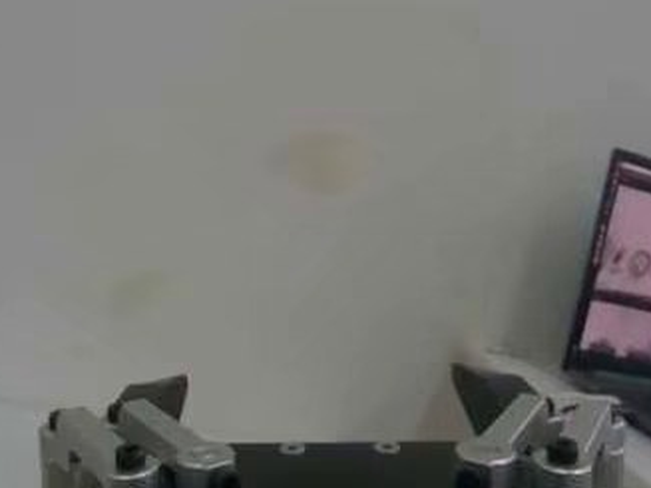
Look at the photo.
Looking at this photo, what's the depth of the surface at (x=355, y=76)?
Its depth is about 72.4 cm.
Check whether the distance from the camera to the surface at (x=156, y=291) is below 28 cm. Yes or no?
no
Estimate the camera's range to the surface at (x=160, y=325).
I'd say 71.2 cm.
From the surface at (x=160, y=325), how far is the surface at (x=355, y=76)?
Estimated: 34.7 cm.
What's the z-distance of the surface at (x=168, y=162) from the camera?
About 68.6 cm from the camera.
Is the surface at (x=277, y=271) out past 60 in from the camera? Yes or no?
no
